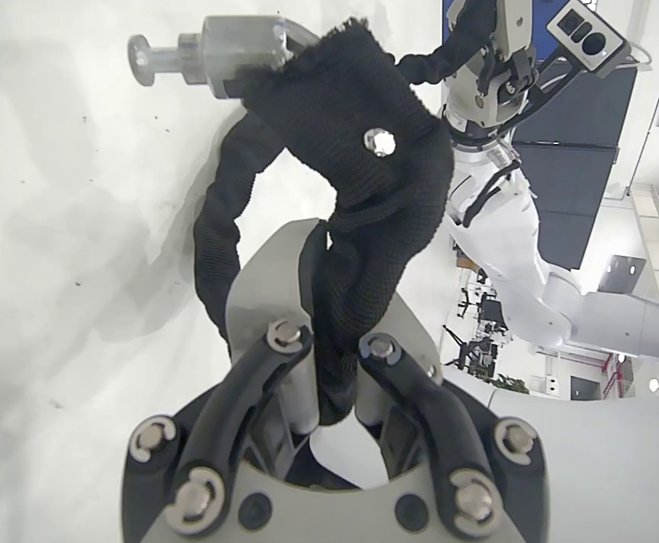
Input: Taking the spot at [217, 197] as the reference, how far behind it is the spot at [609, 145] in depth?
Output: 292.0 cm
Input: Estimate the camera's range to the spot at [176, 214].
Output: 18.2 cm
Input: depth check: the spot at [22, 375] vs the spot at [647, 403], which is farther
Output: The spot at [647, 403]
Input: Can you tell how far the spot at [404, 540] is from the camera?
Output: 5.6 cm
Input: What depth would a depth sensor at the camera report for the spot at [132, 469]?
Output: 6.9 cm
